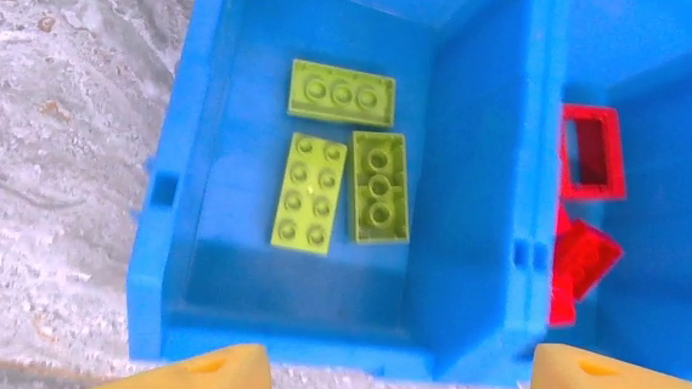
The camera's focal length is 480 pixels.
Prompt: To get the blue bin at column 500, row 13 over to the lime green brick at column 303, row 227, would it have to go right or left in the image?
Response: Left.

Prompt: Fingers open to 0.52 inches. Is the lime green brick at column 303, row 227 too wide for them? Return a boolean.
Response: True

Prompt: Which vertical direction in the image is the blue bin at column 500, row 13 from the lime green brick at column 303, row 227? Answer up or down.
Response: Up.

